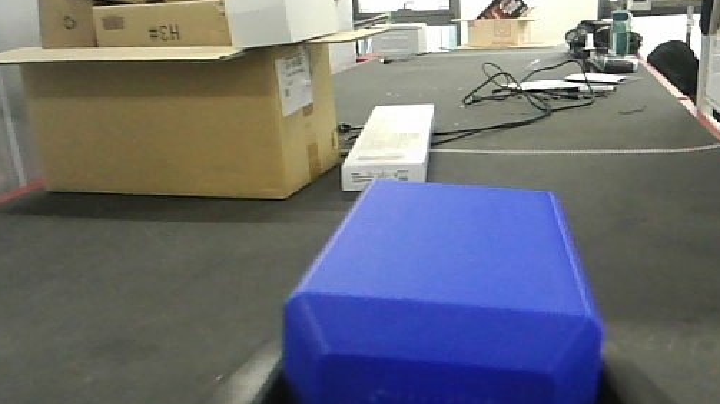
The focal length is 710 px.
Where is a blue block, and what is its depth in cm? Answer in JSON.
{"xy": [444, 314], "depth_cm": 9.6}
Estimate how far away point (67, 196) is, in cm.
123.4
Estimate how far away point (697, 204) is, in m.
1.050
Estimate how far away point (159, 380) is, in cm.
63.9
